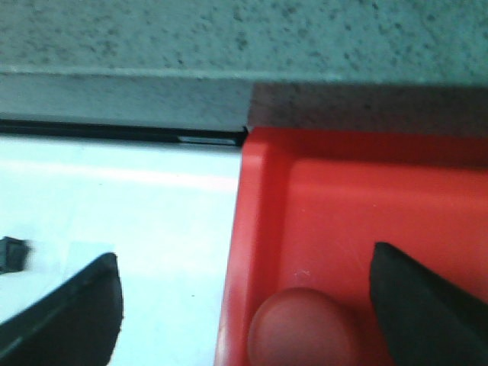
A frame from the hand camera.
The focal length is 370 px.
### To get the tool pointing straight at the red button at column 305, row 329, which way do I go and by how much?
To aim the arm at the red button at column 305, row 329, jog it 1.9 centimetres right and 2.5 centimetres down.

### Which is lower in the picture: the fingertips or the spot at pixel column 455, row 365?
In the picture, the spot at pixel column 455, row 365 appears lower than the fingertips.

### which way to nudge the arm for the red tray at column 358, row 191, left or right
Aligning the TCP with the red tray at column 358, row 191 requires a shift to the right.

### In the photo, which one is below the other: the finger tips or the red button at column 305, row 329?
In the photo, the red button at column 305, row 329 is below the finger tips.

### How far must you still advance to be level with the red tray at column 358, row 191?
Projected onto the approach axis, the distance from the fingertips to the red tray at column 358, row 191 comes to 10.4 centimetres.

